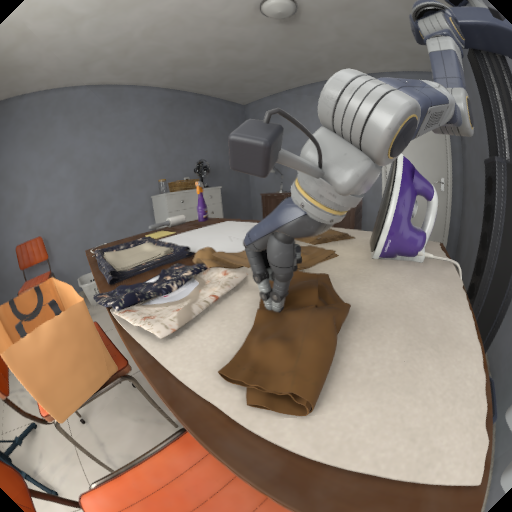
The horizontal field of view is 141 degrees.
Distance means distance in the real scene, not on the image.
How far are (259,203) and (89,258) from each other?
3.19 m

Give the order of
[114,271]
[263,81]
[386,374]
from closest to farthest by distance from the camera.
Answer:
[386,374], [114,271], [263,81]

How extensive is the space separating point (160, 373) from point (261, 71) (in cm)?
303.9

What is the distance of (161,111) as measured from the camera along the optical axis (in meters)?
2.08

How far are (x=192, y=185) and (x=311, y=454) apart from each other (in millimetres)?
2611

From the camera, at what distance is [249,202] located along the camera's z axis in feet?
12.01

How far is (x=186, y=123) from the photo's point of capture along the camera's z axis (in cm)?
240.4

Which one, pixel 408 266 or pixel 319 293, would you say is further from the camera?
pixel 408 266

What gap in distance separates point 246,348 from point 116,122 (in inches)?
108.90

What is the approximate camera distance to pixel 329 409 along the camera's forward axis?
126 millimetres

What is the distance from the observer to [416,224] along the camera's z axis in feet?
6.37

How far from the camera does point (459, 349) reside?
0.14 meters

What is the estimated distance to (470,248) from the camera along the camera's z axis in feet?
4.03

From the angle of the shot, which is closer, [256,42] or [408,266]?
[408,266]

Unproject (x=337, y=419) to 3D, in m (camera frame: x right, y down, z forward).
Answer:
(0.062, 0.125, 0.116)

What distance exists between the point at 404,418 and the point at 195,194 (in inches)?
98.66

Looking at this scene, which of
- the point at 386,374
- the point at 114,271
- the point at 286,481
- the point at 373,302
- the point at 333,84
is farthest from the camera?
the point at 114,271

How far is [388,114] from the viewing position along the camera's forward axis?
0.300 ft

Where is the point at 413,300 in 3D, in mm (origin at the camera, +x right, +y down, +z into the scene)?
(238, 67, 246)

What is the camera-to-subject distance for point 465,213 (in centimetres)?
141.1

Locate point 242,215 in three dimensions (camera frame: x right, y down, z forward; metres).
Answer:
(-0.236, -0.708, 3.583)

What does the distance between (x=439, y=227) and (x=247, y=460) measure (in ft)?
9.01

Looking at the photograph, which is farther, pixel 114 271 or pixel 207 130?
pixel 207 130
